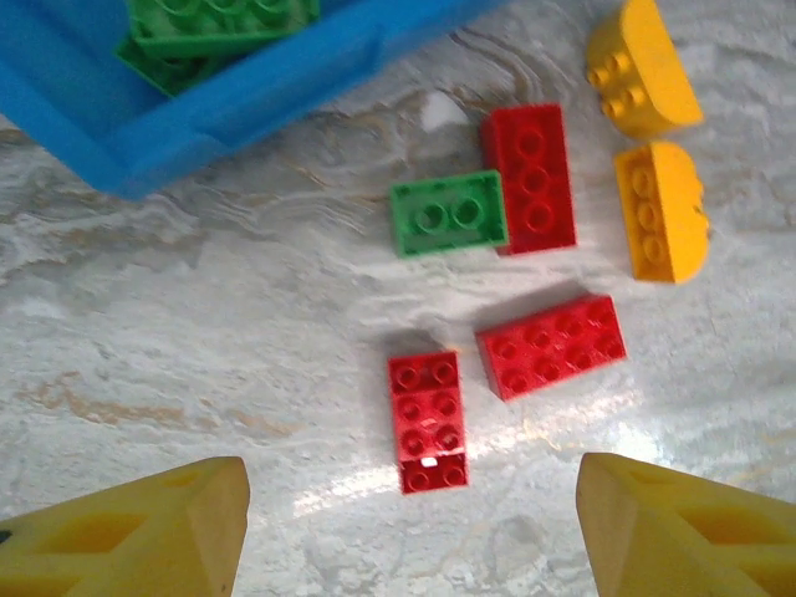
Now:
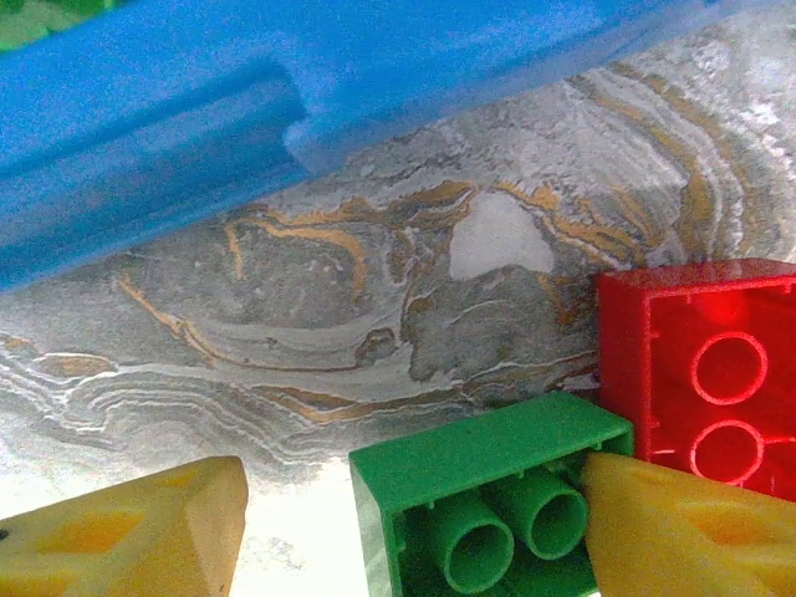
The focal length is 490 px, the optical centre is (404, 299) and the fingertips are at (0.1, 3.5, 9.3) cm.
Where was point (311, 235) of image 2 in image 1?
[361, 121]
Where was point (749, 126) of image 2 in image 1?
[533, 50]
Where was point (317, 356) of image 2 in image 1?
[371, 177]
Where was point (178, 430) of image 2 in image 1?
[311, 226]
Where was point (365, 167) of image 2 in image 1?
[379, 88]
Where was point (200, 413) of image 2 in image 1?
[321, 215]
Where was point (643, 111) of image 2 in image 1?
[489, 50]
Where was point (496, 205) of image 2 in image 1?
[438, 98]
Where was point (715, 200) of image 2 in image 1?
[528, 82]
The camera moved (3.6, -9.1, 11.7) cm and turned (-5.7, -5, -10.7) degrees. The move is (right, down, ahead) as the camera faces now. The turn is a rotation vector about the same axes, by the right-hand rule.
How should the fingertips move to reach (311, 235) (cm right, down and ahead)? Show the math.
In image 1: (361, 121)
Lens distortion: small
Corrected for the turn = (361, 121) rotated by (5.7, 5, 10.7) degrees = (443, 63)
Parallax in y = 63 - 235 = -172 px
Pixels from centre = 63 - 299 = -236 px
Depth = (focal length * move down - pixels from centre * move ahead) / parallax = (490 * (-9.1) - (-236) * 11.7) / (-172) = (-4459 - (-2761.2)) / (-172) = -1697.8 / (-172) = 9.9 cm
Right of the camera = (x - centre x) * depth / focal length = (311 - 404) * 9.9 / 490 = -1.9 cm
Down from the camera = (y - centre y) * depth / focal length = (235 - 299) * 9.9 / 490 = -1.3 cm
Offset = (right, down, depth) - fingertips = (-1.9, -1.3, 9.9) - (0.1, 3.5, 9.3) = (-2.0, -4.8, 0.6) cm
Would closing now pinch that exact spot? no
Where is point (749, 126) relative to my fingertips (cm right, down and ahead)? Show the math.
In image 1: (533, 50)
Lens distortion: small
Corrected for the turn = (533, 50) rotated by (5.7, 5, 10.7) degrees = (642, 12)
Parallax in y = 12 - 126 = -114 px
Pixels from centre = 12 - 299 = -287 px
Depth = (focal length * move down - pixels from centre * move ahead) / parallax = (490 * (-9.1) - (-287) * 11.7) / (-114) = (-4459 - (-3357.9)) / (-114) = -1101.1 / (-114) = 9.7 cm
Right of the camera = (x - centre x) * depth / focal length = (749 - 404) * 9.7 / 490 = 6.8 cm
Down from the camera = (y - centre y) * depth / focal length = (126 - 299) * 9.7 / 490 = -3.4 cm
Offset = (right, down, depth) - fingertips = (6.8, -3.4, 9.7) - (0.1, 3.5, 9.3) = (6.7, -6.9, 0.4) cm
Would closing now pinch that exact spot? no
